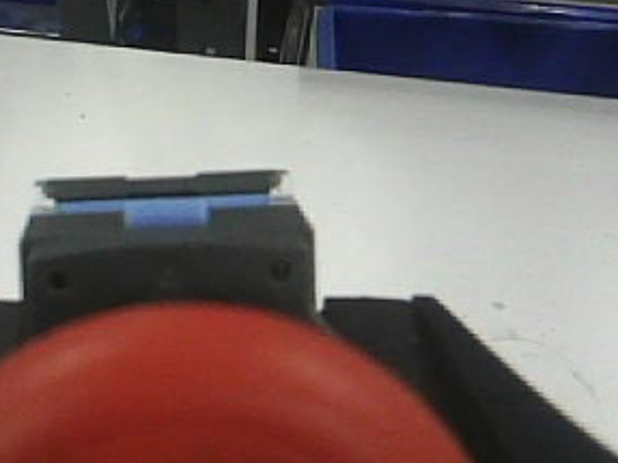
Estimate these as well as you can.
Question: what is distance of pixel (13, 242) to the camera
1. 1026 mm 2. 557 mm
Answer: 2

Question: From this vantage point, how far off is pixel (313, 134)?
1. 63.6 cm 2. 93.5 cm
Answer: 1

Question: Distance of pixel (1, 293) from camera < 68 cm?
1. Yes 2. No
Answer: 1

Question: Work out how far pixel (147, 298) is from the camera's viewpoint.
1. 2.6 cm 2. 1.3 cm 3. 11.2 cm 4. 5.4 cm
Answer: 3

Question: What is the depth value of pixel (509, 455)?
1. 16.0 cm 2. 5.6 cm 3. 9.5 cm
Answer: 3

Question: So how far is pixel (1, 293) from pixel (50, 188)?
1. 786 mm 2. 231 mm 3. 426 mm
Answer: 3

